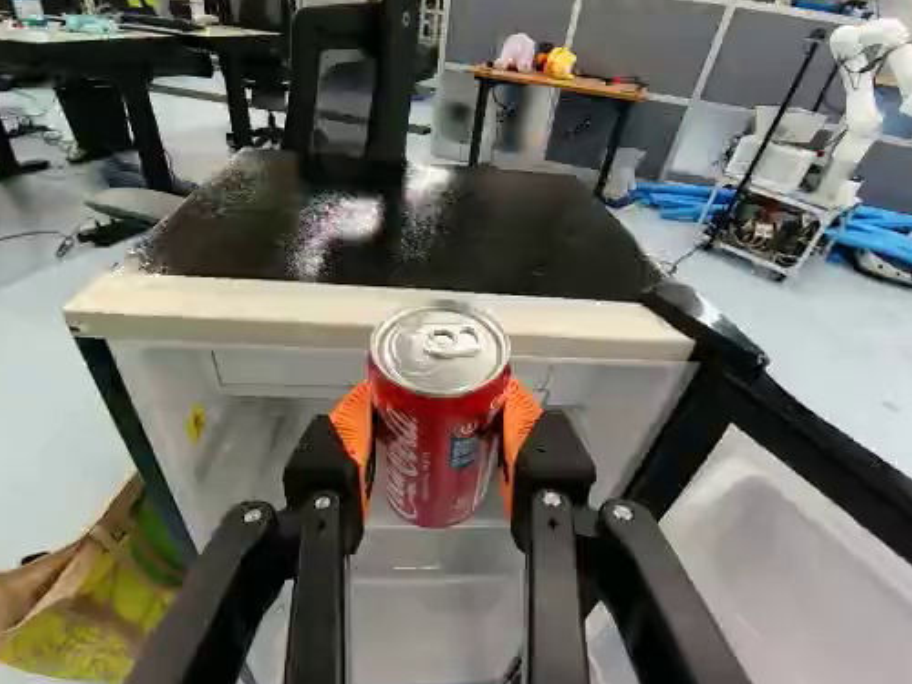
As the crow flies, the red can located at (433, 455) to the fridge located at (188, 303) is 213 mm.
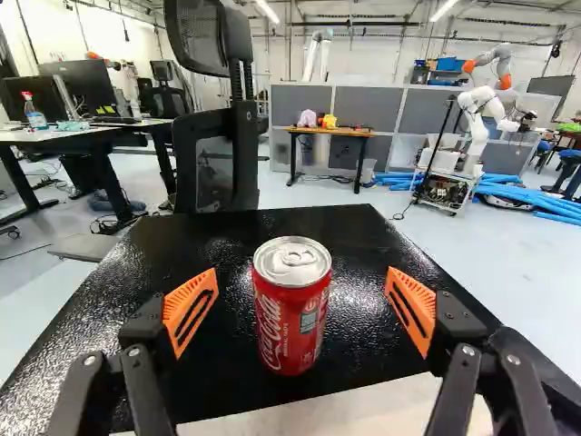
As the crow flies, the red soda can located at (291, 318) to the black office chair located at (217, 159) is 528 mm.
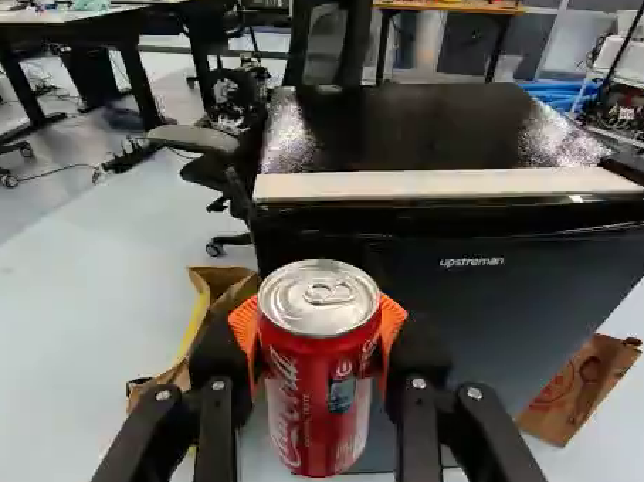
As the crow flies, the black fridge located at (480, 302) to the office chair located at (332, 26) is 678 mm.
